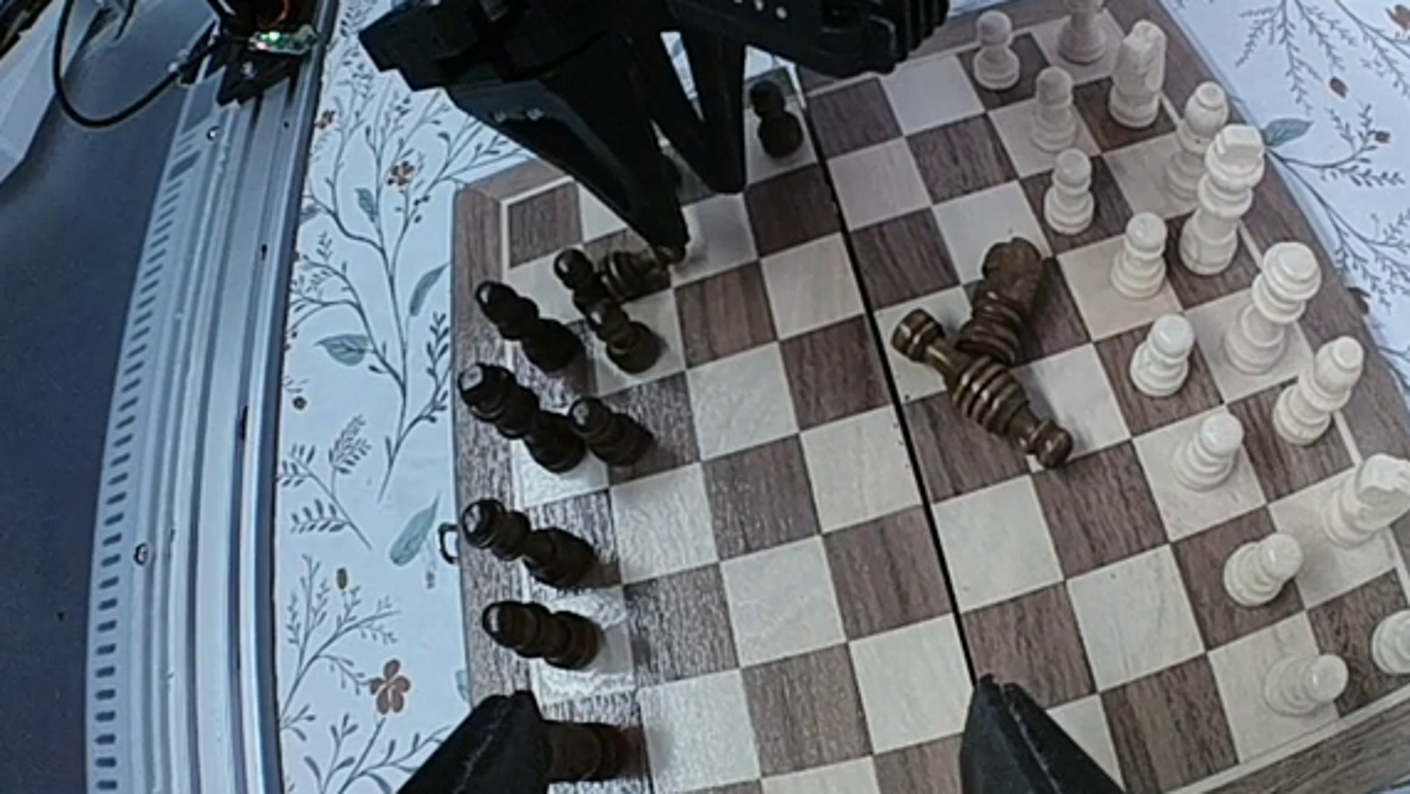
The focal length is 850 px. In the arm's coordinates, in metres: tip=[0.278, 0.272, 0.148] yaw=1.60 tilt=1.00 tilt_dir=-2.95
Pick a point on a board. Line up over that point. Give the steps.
Board: pixel (824, 552)
Going straight down, the gripper lands at: (869, 739)
Error right in the image ~ -0.009 m
Error up in the image ~ 0.050 m
Image right, in the arm's axes = (cos(yaw), sin(yaw)) = (cos(1.60), sin(1.60)) = (-0.029, 1.000)
Image up, in the arm's axes = (-sin(yaw), cos(yaw)) = (-1.000, -0.029)
Move = error right * image right + error up * image up = -0.009 * (-0.029, 1.000) + 0.050 * (-1.000, -0.029) = (-0.050, -0.010) m
Goal = tip + move = (0.278, 0.272) + (-0.050, -0.010) = (0.228, 0.262) m
Distance to move = sqrt((-0.050)**2 + (-0.010)**2) = 0.051 m
Lined up before moving (within 0.02 m)? 0.051 >= 0.02, so no
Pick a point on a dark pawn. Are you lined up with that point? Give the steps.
Dark pawn: pixel (617, 436)
Going straight down, the gripper lands at: (869, 739)
Error right in the image ~ -0.064 m
Error up in the image ~ 0.087 m
Image right, in the arm's axes = (cos(yaw), sin(yaw)) = (cos(1.60), sin(1.60)) = (-0.029, 1.000)
Image up, in the arm's axes = (-sin(yaw), cos(yaw)) = (-1.000, -0.029)
Move = error right * image right + error up * image up = -0.064 * (-0.029, 1.000) + 0.087 * (-1.000, -0.029) = (-0.085, -0.067) m
Goal = tip + move = (0.278, 0.272) + (-0.085, -0.067) = (0.193, 0.205) m
Distance to move = sqrt((-0.085)**2 + (-0.067)**2) = 0.108 m
Lined up (within 0.02 m)? 0.108 >= 0.02, so no
